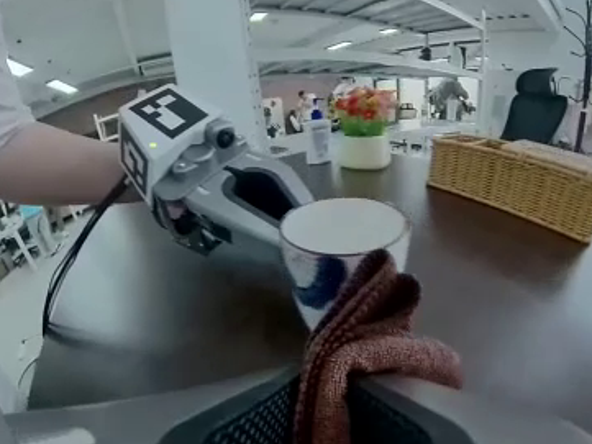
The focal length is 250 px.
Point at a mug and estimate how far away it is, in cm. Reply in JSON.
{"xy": [325, 238], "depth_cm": 13.7}
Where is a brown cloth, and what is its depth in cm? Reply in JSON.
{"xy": [366, 333], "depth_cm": 9.6}
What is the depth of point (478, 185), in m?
0.37
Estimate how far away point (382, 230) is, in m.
0.14
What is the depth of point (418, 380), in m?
0.08
